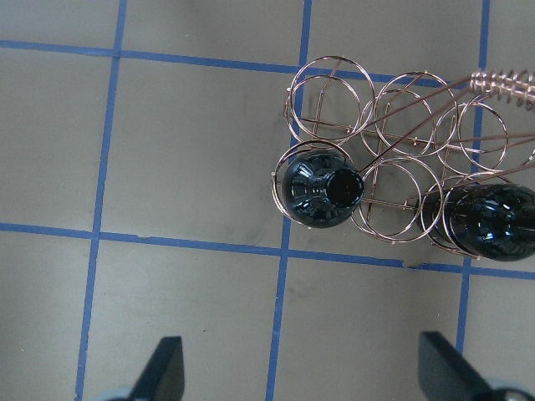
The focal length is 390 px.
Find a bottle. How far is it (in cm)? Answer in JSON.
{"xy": [322, 183], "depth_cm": 25.7}
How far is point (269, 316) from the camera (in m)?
0.497
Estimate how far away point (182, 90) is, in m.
0.503
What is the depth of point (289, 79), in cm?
50.4
